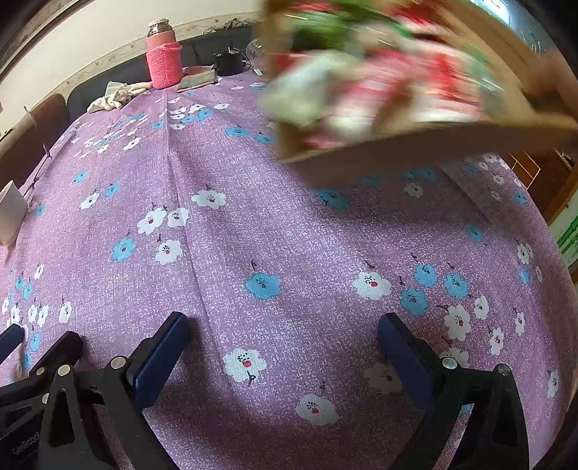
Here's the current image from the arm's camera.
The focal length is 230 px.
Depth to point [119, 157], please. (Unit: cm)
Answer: 20.9 centimeters.
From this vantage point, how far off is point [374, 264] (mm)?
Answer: 131 millimeters.
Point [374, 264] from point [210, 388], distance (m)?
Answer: 0.115 meters.
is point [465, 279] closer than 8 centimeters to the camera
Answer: No.
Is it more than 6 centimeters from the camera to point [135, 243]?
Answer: Yes.
